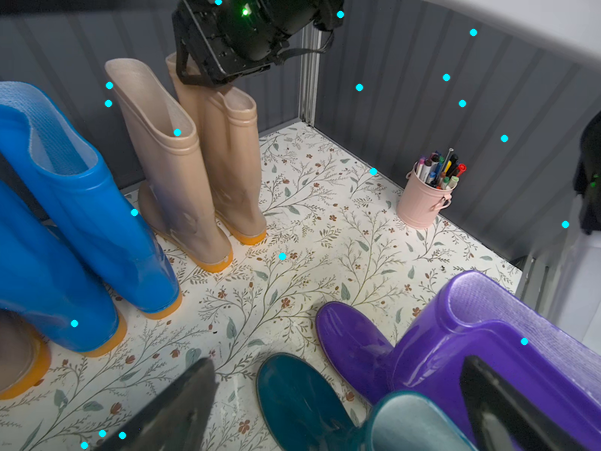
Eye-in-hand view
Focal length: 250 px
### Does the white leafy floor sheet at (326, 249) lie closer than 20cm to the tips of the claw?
No

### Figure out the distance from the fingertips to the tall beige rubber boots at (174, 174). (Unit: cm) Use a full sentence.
The separation between the fingertips and the tall beige rubber boots at (174, 174) measures 26.4cm.

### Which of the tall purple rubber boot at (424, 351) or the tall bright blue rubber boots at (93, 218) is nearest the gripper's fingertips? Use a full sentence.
Given the tall purple rubber boot at (424, 351) and the tall bright blue rubber boots at (93, 218), the closer one to the gripper is the tall purple rubber boot.

